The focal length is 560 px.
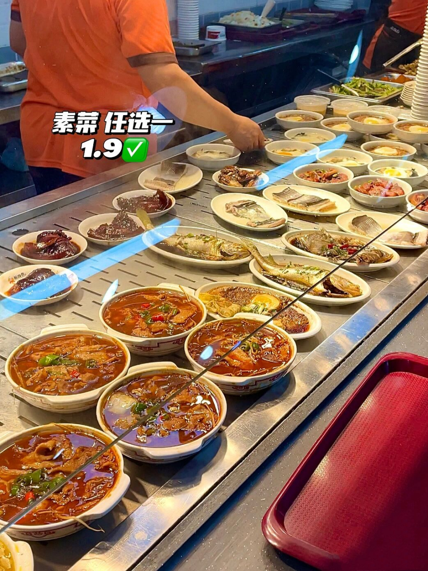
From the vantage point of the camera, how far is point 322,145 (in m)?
2.18

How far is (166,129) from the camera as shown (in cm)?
150

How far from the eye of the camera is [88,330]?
1.09 m

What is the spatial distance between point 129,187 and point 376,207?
95 centimetres

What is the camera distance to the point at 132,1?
1.20 metres

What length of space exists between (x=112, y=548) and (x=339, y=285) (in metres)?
1.06

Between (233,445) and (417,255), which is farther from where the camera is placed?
(417,255)

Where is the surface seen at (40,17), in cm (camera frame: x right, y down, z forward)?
(-37, -57, 120)

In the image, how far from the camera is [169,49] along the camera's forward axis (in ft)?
4.51

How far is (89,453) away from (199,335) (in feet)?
1.16

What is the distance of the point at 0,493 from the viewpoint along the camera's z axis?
37.0 inches

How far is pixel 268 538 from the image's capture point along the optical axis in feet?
3.65

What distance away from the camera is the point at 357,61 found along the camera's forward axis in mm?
3043

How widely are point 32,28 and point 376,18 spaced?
2.10 meters

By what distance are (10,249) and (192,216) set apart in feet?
1.63

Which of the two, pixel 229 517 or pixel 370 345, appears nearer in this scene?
pixel 229 517

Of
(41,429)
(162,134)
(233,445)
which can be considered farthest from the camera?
(162,134)

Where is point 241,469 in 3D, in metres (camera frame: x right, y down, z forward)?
(0.06, 0.41, 1.24)

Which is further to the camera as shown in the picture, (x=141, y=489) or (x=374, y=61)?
(x=374, y=61)

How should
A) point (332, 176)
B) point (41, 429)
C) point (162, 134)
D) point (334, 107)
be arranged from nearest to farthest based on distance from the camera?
1. point (41, 429)
2. point (162, 134)
3. point (332, 176)
4. point (334, 107)

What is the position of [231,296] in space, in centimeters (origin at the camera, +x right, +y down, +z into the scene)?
(4, 3, 131)

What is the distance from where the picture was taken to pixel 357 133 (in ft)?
8.25

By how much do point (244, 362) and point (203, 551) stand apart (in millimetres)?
445
